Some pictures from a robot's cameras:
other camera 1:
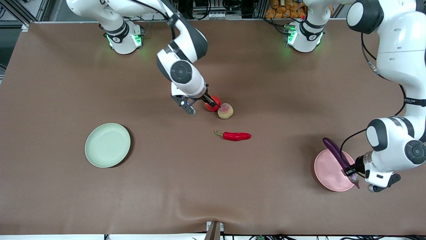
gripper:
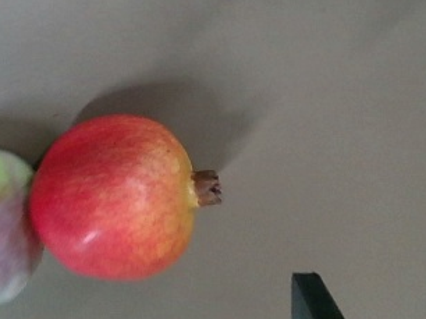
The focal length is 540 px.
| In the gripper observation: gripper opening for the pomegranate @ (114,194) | 7.5 cm |
